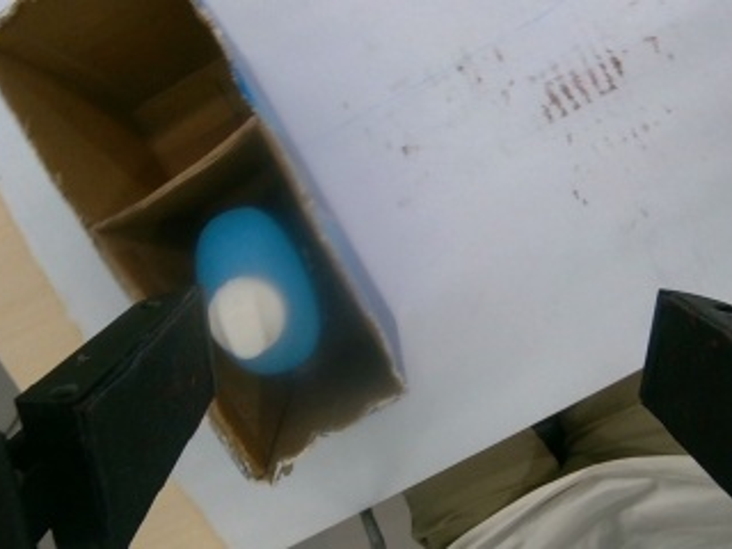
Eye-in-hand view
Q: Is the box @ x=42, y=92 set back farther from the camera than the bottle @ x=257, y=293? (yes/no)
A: Yes.
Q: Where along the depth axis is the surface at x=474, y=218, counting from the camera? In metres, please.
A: Somewhere near 0.416m.
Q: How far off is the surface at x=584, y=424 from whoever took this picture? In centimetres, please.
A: I'd say 60.6cm.
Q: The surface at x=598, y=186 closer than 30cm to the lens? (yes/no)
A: No.
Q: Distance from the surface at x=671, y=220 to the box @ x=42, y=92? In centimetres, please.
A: Somewhere around 47.1cm.
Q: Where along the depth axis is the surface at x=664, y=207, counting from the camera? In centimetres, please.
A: About 42.0cm from the camera.
